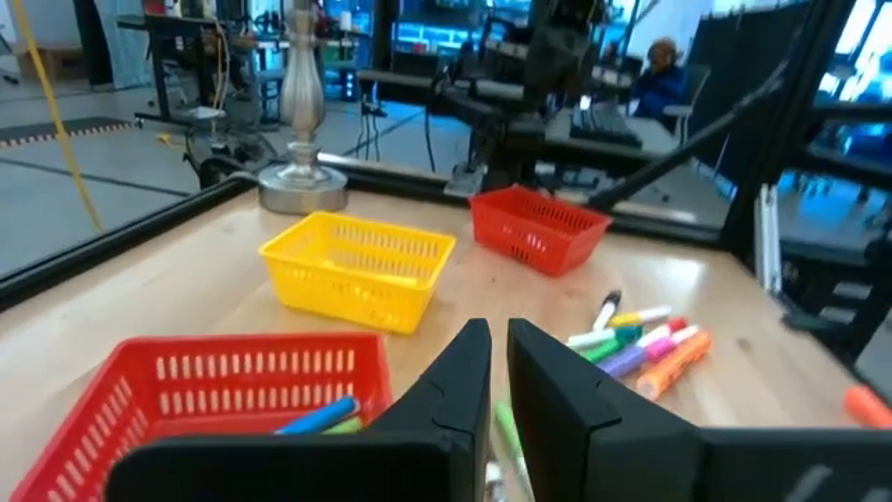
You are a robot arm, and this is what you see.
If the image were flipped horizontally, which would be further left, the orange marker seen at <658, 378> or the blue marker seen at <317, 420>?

The orange marker.

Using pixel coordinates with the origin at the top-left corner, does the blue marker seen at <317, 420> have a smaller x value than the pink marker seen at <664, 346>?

Yes.

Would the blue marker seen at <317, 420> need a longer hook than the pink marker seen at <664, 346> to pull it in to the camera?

No.

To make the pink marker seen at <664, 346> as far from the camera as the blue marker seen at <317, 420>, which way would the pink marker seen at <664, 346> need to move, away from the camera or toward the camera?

Toward the camera.

